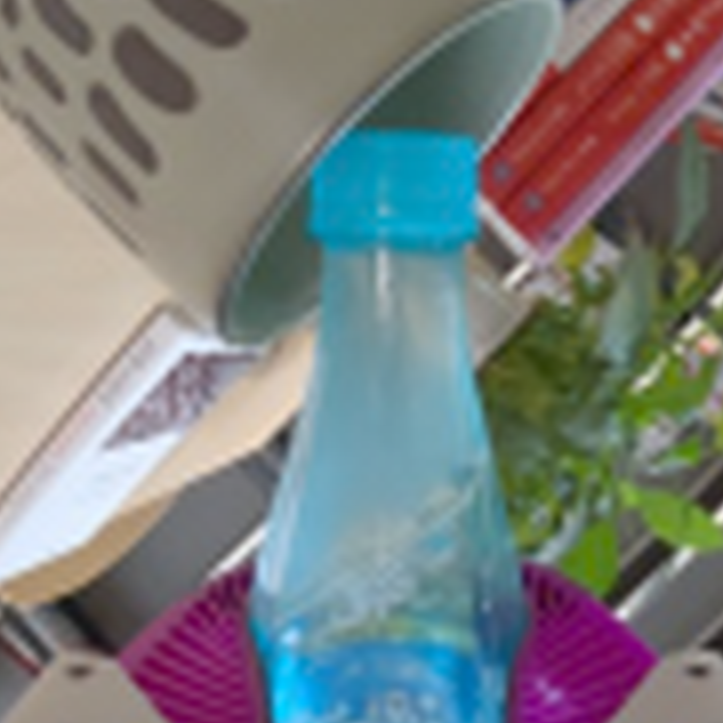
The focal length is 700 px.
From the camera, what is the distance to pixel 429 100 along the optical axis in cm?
16.7

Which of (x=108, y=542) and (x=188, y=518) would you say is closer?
(x=108, y=542)

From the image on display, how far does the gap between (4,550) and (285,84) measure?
38.6 cm

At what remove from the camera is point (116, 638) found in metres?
2.37

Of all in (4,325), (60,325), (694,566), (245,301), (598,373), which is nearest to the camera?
(245,301)

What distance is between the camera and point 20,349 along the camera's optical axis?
0.833 ft

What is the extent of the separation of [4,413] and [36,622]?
231.0 centimetres

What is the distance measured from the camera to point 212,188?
0.10 m

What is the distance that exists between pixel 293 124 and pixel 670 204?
80.08 inches

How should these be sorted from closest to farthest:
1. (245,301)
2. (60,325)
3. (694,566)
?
(245,301) < (60,325) < (694,566)

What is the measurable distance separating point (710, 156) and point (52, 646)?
2.68 meters

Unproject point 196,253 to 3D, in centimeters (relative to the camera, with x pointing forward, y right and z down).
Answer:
(10.5, -2.5, -1.6)

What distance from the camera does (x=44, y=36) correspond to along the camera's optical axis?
0.334 ft

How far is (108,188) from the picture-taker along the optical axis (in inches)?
4.38

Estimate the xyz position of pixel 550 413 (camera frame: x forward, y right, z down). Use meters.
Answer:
(0.434, 0.119, 0.035)

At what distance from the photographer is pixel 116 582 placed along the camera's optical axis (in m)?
2.35

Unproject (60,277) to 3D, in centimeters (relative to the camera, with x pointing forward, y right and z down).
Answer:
(23.8, -11.0, -2.8)

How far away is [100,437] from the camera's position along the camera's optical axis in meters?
0.36

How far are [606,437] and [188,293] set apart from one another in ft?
1.21

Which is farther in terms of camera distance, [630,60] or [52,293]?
[630,60]

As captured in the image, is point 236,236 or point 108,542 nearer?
point 236,236

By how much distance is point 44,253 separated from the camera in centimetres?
21.8

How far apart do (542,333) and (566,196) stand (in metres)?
0.22
